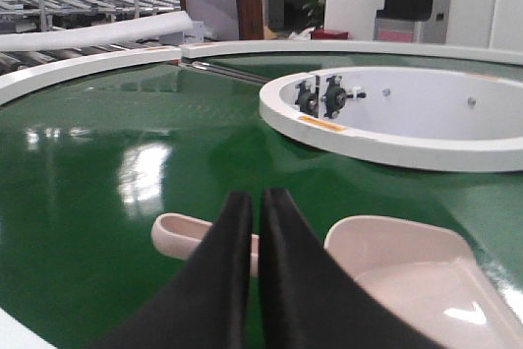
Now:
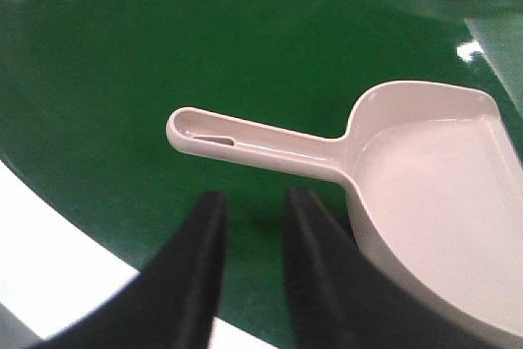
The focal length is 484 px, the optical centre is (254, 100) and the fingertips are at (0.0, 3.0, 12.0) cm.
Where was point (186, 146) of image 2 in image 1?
[170, 246]
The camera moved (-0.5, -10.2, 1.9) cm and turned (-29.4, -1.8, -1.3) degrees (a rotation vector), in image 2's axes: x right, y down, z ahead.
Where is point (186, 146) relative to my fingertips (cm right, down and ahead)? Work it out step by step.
Match in image 1: (170, 246)
Lens distortion: small
With the camera's turn undone = (170, 246) rotated by (29.4, 1.8, 1.3) degrees = (187, -10)
Disparity in y = -10 - 146 = -156 px
Pixels from centre = -10 - 100 = -110 px
Depth = (focal length · move down - pixels from centre · move ahead) / disparity = (484 · (-10.2) - (-110) · 1.9) / (-156) = (-4936.8 - (-209)) / (-156) = -4727.8 / (-156) = 30.3 cm
Right of the camera = (x - centre x) · depth / focal length = (186 - 254) · 30.3 / 484 = -4.3 cm
Down from the camera = (y - centre y) · depth / focal length = (146 - 100) · 30.3 / 484 = 2.9 cm
Offset = (right, down, depth) - fingertips = (-4.3, 2.9, 30.3) - (0.0, 3.0, 12.0) = (-4.3, -0.1, 18.3) cm
Is that point where the fingertips would close? no
